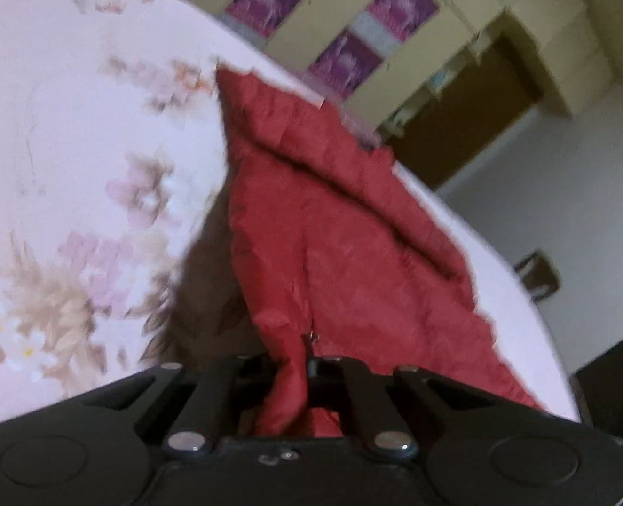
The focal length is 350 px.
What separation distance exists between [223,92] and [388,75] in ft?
7.965

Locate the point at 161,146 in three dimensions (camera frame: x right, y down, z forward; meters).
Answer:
(-0.108, -0.078, 0.231)

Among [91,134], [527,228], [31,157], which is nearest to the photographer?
[31,157]

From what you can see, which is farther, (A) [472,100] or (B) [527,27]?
(A) [472,100]

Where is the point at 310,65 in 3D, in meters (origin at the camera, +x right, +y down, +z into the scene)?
(0.008, -1.367, 2.318)

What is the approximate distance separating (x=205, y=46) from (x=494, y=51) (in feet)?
10.338

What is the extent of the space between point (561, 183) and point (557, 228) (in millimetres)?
439

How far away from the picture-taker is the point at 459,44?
7.161 ft

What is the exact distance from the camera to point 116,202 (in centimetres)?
17.5

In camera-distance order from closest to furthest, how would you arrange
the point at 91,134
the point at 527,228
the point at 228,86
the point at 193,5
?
the point at 91,134, the point at 228,86, the point at 193,5, the point at 527,228

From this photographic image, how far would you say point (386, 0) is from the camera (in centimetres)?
196.7

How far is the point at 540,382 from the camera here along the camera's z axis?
0.625 metres

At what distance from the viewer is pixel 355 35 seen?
7.108 feet

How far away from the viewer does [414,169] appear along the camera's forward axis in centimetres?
337.3

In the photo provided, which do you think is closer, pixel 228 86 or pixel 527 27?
pixel 228 86

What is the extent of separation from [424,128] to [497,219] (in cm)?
107.4

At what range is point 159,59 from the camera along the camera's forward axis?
31.1 centimetres

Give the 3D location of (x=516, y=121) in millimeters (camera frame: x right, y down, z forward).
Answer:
(2104, -1356, 2980)

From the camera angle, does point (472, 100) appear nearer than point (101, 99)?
No

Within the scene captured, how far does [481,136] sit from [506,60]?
84.2 centimetres

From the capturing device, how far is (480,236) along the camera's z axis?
2.932 m

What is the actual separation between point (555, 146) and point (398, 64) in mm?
1666

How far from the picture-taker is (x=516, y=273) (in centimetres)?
241.8
